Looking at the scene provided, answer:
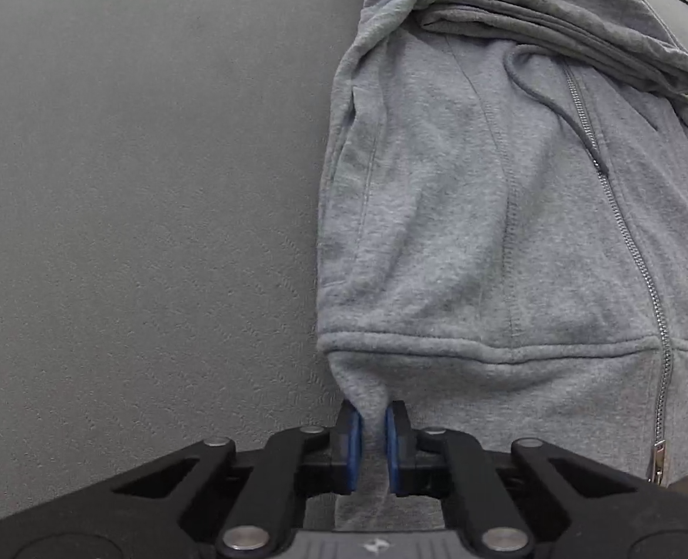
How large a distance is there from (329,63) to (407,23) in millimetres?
57

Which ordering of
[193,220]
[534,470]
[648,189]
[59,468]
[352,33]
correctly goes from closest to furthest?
[534,470] < [59,468] < [193,220] < [648,189] < [352,33]

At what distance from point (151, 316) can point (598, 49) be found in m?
0.349

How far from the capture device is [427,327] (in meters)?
0.161

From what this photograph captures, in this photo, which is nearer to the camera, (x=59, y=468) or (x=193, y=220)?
(x=59, y=468)

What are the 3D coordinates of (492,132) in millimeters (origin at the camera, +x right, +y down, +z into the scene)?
(79, -81, 221)

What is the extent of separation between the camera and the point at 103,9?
0.834ft

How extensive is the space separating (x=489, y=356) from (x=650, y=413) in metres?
0.099

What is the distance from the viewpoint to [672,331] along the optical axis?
0.604 feet

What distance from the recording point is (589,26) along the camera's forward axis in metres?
0.248

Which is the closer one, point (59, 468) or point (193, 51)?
point (59, 468)

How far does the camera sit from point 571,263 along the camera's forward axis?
0.196 m

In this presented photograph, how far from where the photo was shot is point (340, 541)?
59 millimetres

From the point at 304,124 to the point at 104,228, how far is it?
0.395ft

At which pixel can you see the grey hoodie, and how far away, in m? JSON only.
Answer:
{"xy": [527, 208], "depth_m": 0.206}

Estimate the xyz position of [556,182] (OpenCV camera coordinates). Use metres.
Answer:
(0.118, -0.056, 0.222)

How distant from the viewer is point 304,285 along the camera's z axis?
0.200 meters

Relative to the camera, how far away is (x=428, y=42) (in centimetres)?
25.1
